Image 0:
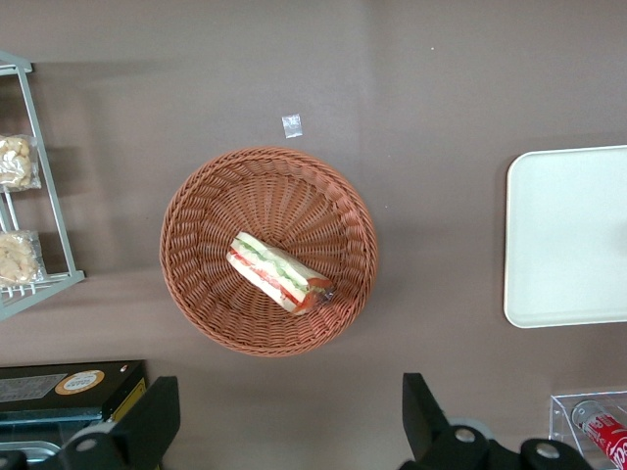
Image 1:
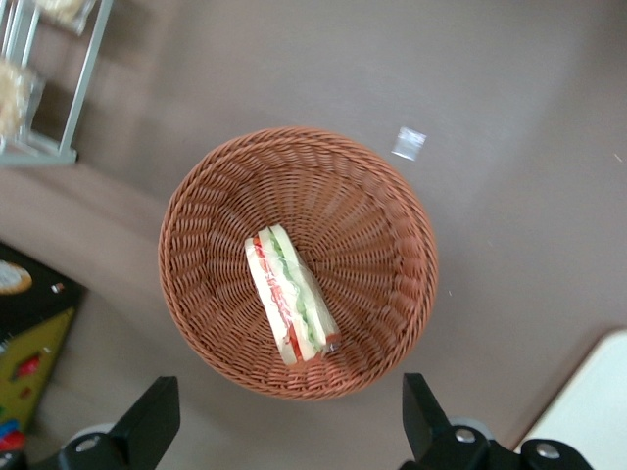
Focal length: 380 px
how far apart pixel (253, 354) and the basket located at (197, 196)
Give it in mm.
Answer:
196
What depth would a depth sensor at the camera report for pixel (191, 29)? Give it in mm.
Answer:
412
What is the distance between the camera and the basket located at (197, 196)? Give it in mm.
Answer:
401
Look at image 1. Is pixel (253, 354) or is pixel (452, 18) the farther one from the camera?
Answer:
pixel (253, 354)
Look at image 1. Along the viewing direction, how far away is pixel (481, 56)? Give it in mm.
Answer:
389
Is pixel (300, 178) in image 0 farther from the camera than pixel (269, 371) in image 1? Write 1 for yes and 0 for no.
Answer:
1
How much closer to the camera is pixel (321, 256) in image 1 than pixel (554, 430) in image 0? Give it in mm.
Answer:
191
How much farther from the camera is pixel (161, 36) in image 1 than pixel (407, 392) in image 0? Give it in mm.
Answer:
278
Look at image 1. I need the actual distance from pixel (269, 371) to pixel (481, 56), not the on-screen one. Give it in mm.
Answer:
412
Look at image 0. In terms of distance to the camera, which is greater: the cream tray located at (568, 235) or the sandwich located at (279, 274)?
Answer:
cream tray
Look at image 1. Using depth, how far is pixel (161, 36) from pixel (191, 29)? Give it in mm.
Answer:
36
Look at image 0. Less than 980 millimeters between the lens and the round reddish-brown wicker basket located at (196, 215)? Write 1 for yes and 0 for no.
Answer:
1
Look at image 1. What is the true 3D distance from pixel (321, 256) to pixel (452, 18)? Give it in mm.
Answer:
282
